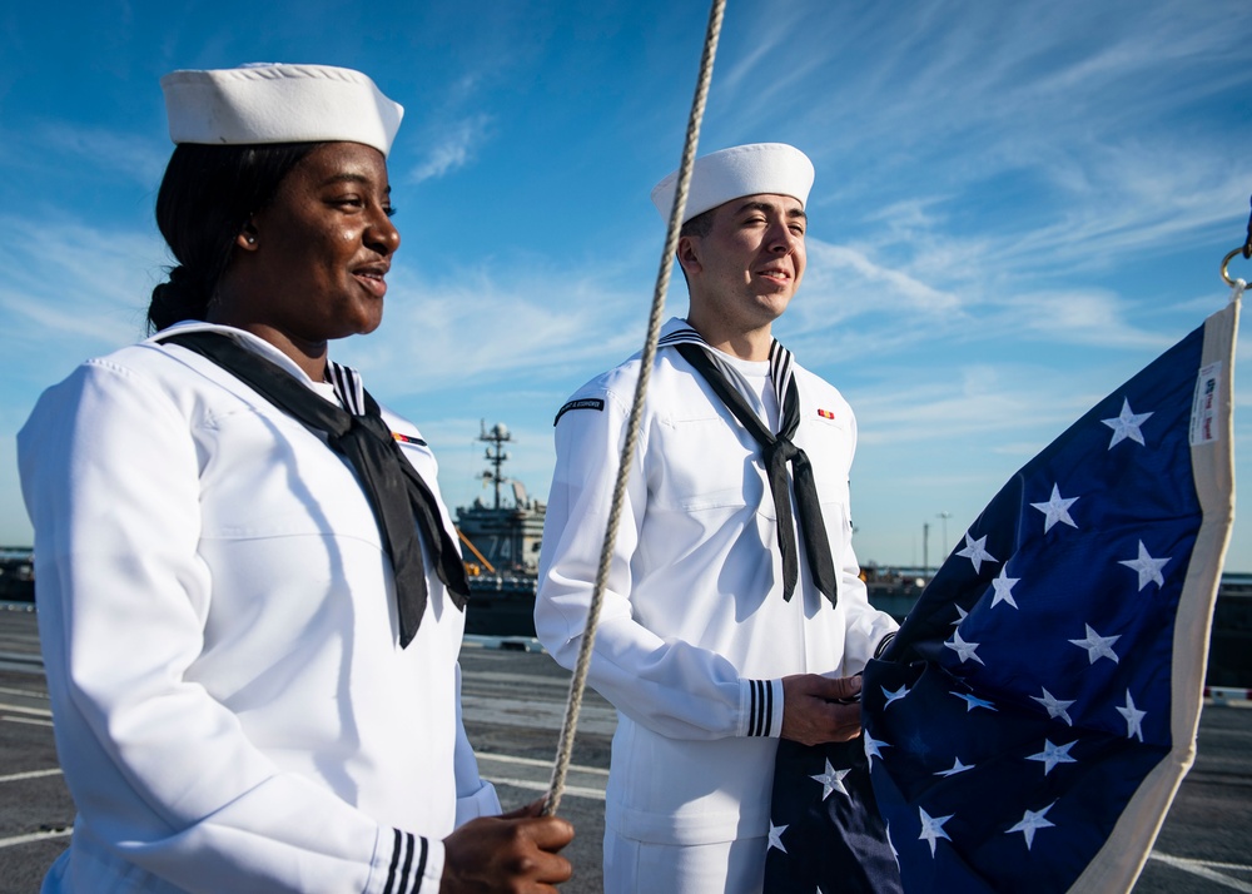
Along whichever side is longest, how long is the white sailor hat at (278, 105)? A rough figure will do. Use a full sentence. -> Physically, the white sailor hat at (278, 105) is about 0.3 m in length.
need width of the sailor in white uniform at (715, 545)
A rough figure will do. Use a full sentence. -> The span of the sailor in white uniform at (715, 545) from edge to edge is 0.5 m.
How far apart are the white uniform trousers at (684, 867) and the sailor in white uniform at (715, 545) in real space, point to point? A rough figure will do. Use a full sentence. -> The 3D distance between the white uniform trousers at (684, 867) and the sailor in white uniform at (715, 545) comes to 0.5 m.
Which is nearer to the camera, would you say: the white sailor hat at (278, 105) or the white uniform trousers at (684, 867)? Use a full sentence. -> In the depth comparison of the white sailor hat at (278, 105) and the white uniform trousers at (684, 867), the closer one is the white sailor hat.
